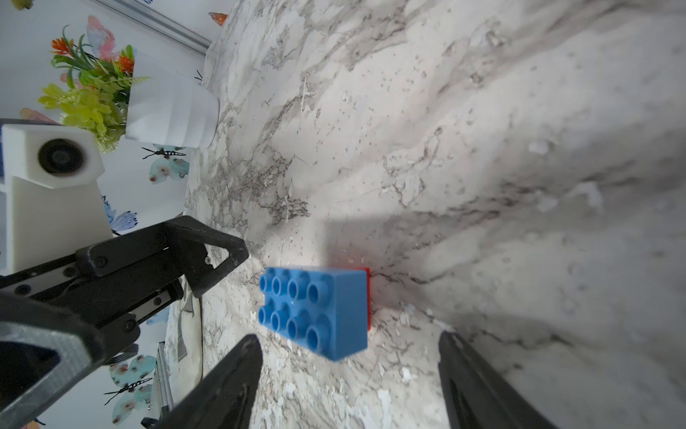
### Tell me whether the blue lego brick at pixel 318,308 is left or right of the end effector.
left

